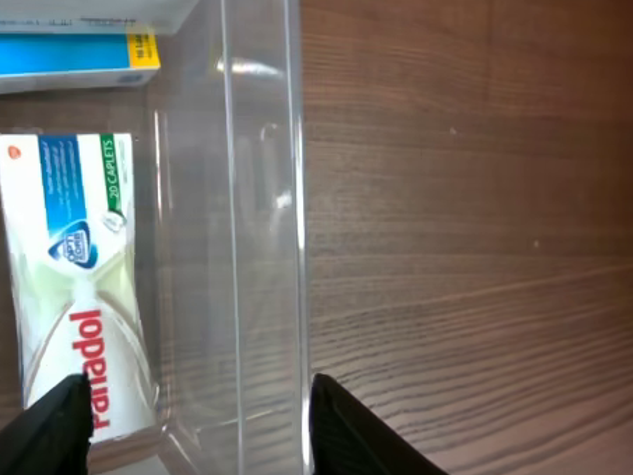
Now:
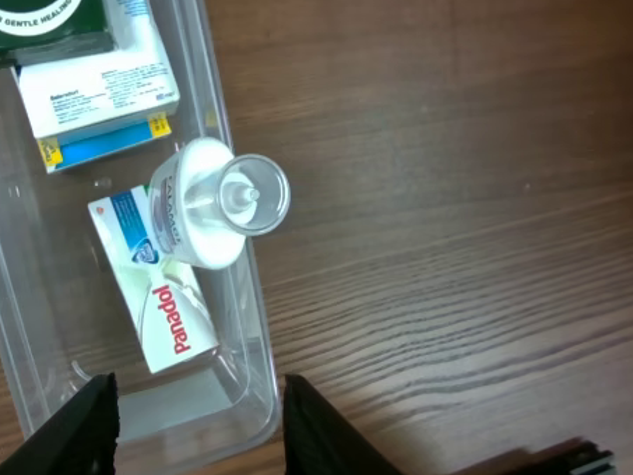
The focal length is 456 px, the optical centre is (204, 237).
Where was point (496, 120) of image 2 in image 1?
[517, 163]
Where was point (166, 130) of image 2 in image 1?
[154, 62]
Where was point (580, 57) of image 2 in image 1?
[590, 114]
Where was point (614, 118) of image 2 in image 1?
[611, 185]
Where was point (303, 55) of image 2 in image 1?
[333, 26]
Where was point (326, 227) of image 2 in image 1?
[332, 258]
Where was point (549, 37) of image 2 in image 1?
[569, 83]
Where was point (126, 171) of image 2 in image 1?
[69, 124]
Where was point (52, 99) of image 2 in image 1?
out of view
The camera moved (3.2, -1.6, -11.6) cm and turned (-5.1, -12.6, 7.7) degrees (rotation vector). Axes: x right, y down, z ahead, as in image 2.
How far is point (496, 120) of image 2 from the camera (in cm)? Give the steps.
In image 1: (517, 163)
Lens distortion: small
Without the rotation = (517, 163) rotated by (5.1, 12.6, -7.7) degrees = (685, 41)
Parallax in x = 685 − 496 = 189 px
Pixels from centre = 685 − 204 = 481 px
Depth = (focal length × move right − pixels from centre × move ahead) ÷ parallax = (456 × 3.2 − 481 × (-11.6)) ÷ 189 = (1459.2 − (-5579.6)) ÷ 189 = 7038.8 ÷ 189 = 37.2 cm
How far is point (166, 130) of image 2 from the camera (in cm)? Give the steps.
In image 1: (154, 62)
Lens distortion: small
Without the rotation = (154, 62) rotated by (5.1, 12.6, -7.7) degrees = (228, 17)
Parallax in y = 17 − 130 = -113 px
Pixels from centre = 17 − 237 = -220 px
Depth = (focal length × move down − pixels from centre × move ahead) ÷ parallax = (456 × (-1.6) − (-220) × (-11.6)) ÷ (-113) = (-729.6 − 2552) ÷ (-113) = -3281.6 ÷ (-113) = 29.0 cm
